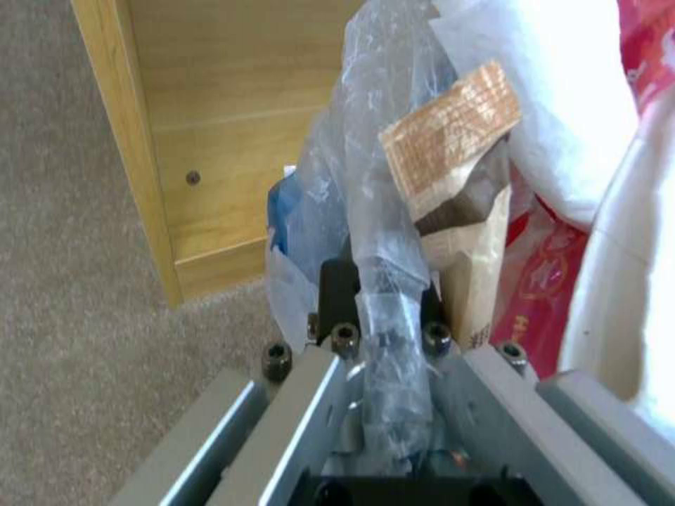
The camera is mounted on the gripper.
The picture puts the spot at (335, 342) at a depth of 9.8 cm.
Looking at the spot at (76, 54) and the spot at (335, 210), the one further back is the spot at (76, 54).
The distance between the lens and the spot at (249, 83) is 48.1 cm.
Out of the spot at (67, 182) and the spot at (204, 452), the one further from the camera is the spot at (67, 182).
The z-distance from the camera to the spot at (286, 417) is 7.4 cm.
The distance of the spot at (249, 83) from the spot at (204, 452) is about 47.3 cm.
